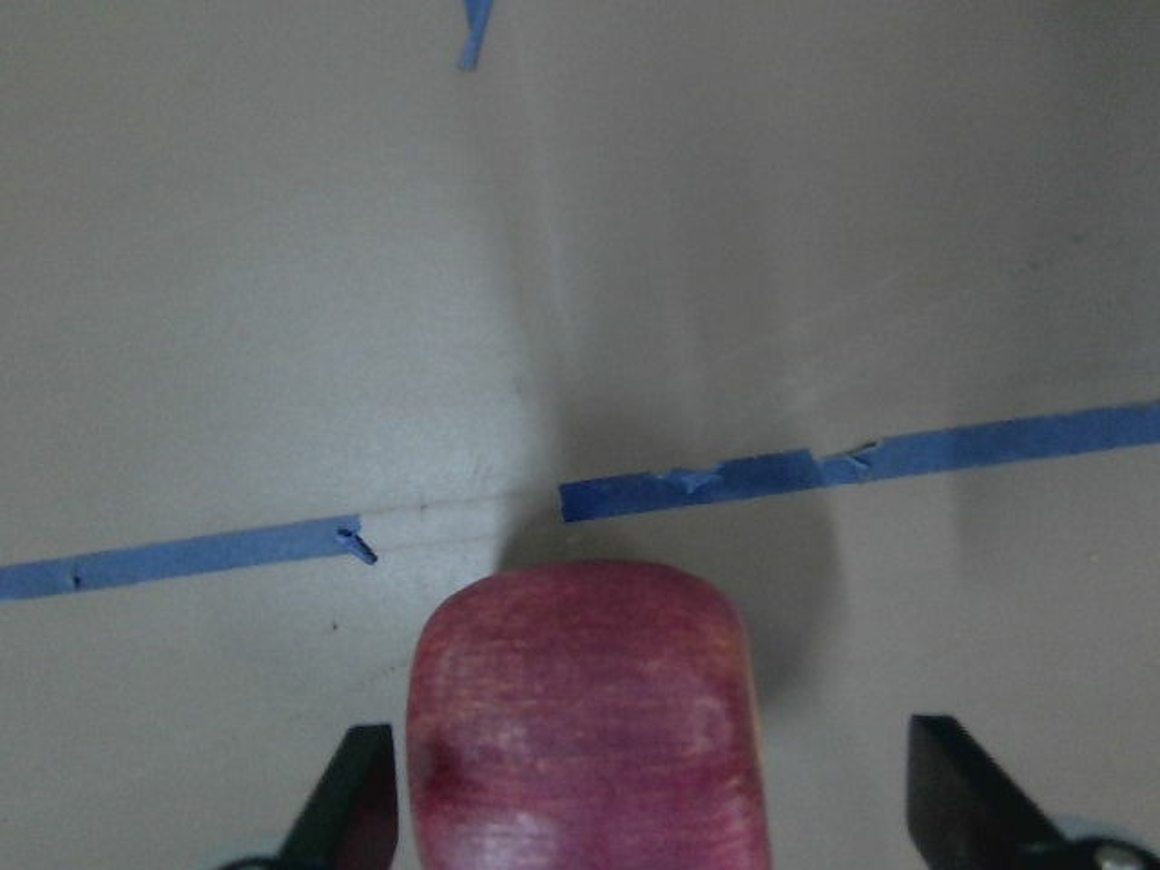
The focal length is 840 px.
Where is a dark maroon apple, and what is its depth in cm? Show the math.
Location: (582, 716)
Edges: (408, 715), (754, 715)
Size in the image = 754 - 408 = 346 px
Real size ≈ 6.2 cm
Distance from the camera = focal length × real size / size in the image = 840 × 6.2 / 346 = 15.1 cm
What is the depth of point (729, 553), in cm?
19.8
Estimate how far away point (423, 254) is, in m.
0.188
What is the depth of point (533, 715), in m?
0.143
